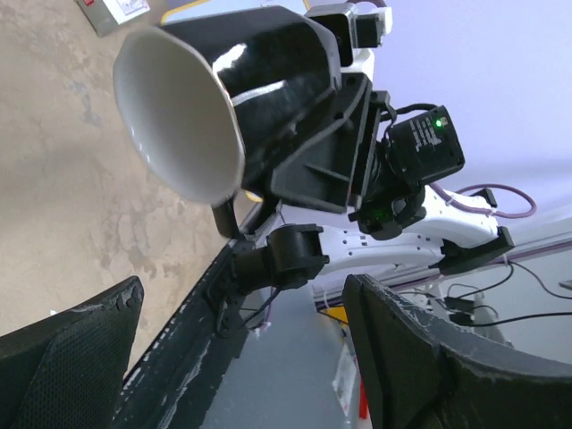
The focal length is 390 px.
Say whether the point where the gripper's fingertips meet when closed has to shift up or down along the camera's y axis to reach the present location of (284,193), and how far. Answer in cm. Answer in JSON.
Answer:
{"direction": "up", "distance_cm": 3.9}

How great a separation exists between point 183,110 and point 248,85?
0.112ft

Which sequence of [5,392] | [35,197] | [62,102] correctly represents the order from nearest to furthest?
[5,392], [35,197], [62,102]

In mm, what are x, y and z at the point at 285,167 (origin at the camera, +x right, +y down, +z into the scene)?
(-1, -27, 222)

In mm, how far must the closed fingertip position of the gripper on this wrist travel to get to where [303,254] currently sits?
392

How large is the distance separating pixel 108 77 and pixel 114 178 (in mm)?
144

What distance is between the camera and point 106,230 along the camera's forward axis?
0.41 meters

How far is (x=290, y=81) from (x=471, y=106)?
705 mm

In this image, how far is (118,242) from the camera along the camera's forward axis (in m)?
0.42

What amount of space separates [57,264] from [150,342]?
0.13 meters

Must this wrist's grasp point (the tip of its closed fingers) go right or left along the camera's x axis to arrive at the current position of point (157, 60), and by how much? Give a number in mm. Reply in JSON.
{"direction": "left", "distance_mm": 41}

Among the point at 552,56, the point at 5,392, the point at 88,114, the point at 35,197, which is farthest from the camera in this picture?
the point at 552,56

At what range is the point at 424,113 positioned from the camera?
13.27 inches

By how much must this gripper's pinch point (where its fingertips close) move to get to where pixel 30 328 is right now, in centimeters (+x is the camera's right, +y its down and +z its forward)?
(-4.7, 0.1, -5.9)

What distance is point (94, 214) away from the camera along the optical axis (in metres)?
0.40

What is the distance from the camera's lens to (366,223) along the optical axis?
1.318 feet

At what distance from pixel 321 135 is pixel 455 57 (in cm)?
61.4

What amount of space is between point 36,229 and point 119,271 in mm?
98

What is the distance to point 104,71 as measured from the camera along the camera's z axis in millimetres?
481

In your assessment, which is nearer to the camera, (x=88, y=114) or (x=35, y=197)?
(x=35, y=197)

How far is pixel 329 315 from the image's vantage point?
98.0 centimetres

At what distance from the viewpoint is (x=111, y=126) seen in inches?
18.24

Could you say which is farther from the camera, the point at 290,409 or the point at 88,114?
the point at 290,409

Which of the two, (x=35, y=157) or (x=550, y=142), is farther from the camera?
(x=550, y=142)

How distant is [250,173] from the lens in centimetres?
17.0

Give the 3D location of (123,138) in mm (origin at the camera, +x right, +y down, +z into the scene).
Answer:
(-206, -97, 478)

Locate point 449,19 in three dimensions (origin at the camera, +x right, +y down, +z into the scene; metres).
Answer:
(0.294, -0.352, 0.702)
